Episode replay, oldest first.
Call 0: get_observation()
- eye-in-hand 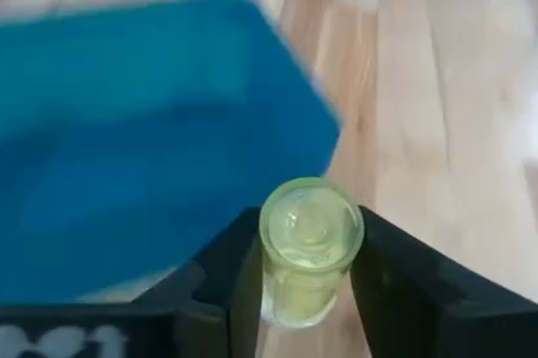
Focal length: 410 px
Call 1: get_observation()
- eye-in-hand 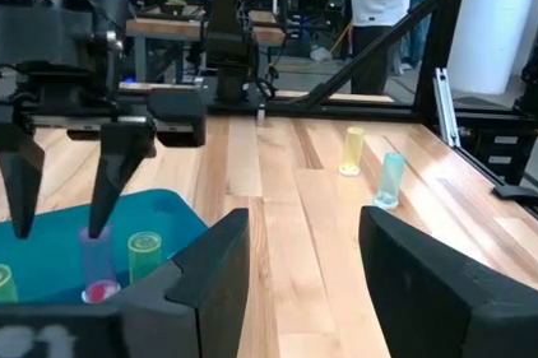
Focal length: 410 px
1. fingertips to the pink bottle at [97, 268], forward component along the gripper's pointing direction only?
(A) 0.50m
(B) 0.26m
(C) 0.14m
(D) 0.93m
C
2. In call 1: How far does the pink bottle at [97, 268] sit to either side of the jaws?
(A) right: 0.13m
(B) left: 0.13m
B
